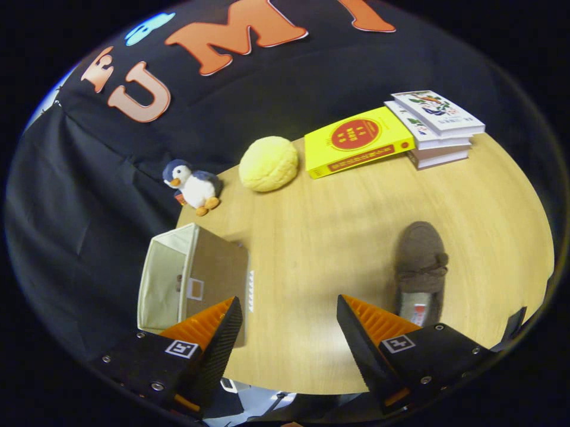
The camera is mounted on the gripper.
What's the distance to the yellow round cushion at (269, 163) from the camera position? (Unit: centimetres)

approx. 45.2 centimetres

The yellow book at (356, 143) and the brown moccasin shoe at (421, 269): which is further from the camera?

the yellow book

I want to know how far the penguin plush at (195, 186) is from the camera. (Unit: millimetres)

approx. 581 millimetres

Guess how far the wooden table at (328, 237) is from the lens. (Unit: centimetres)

approx. 38.0 centimetres

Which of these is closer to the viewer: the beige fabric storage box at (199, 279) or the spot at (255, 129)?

the beige fabric storage box at (199, 279)

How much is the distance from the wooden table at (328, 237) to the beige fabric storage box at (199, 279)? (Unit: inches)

approx. 10.2 inches

